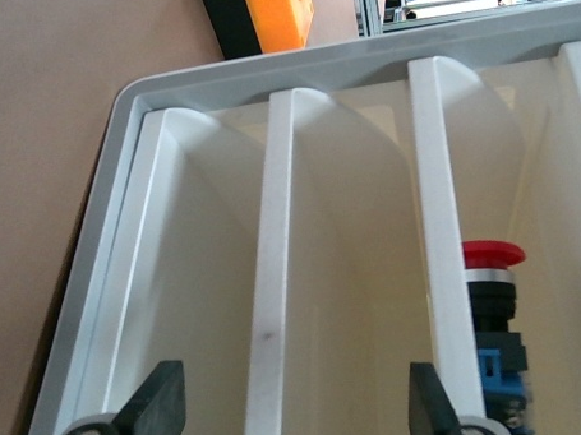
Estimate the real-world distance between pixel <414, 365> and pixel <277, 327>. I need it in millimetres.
55
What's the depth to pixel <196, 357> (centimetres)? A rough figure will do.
26
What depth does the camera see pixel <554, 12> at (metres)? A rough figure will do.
0.20
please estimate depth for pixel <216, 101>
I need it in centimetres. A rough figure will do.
25
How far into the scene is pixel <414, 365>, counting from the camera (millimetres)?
149
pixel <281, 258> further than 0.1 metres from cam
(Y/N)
Y
